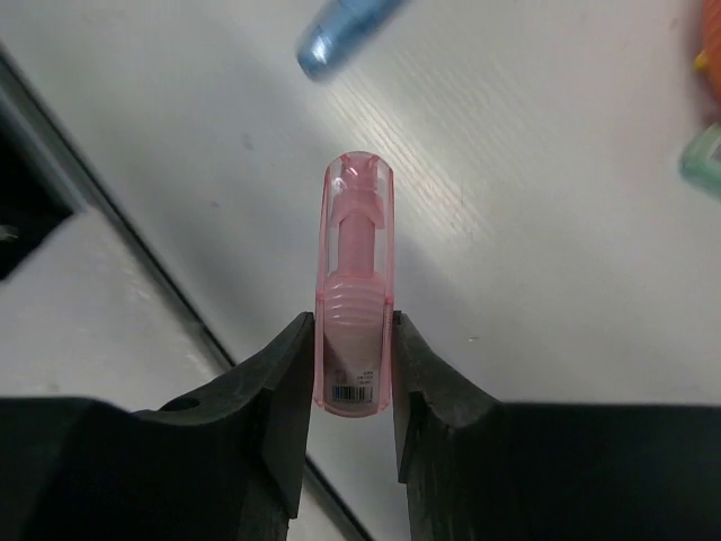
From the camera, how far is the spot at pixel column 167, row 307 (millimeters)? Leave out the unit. 253
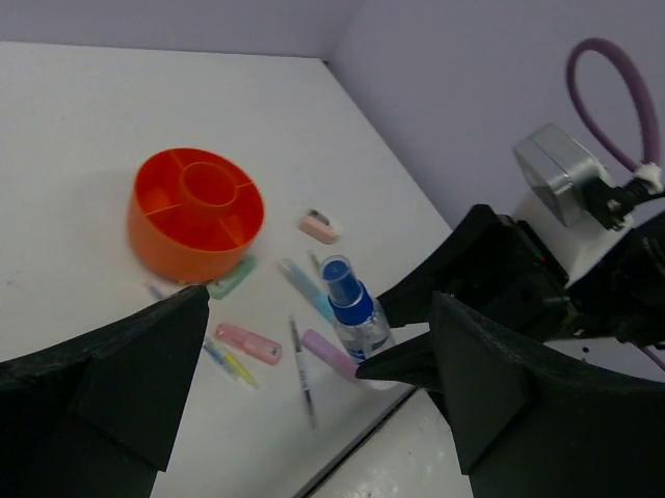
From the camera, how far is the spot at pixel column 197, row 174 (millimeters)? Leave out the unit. 456
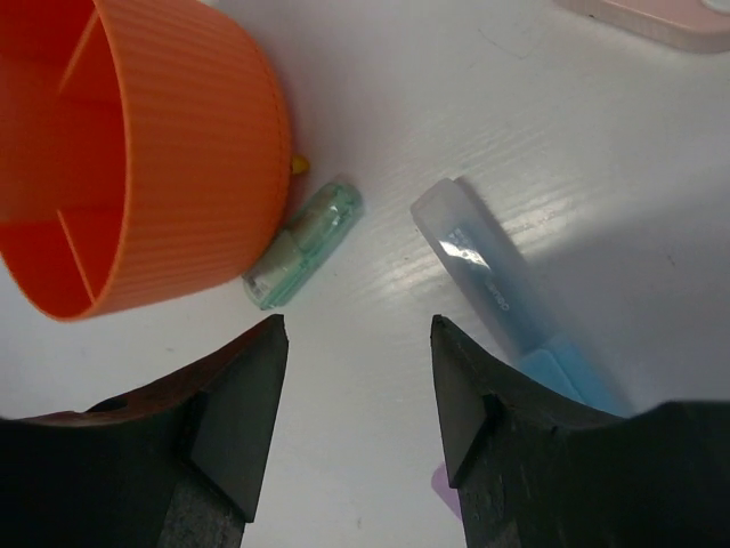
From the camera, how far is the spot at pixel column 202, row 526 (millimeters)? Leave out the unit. 81
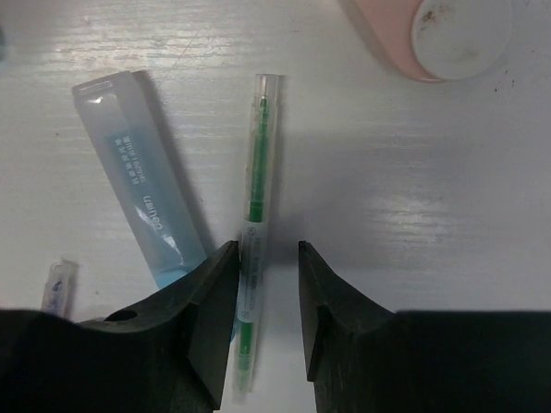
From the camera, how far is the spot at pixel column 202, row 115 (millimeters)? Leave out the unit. 132
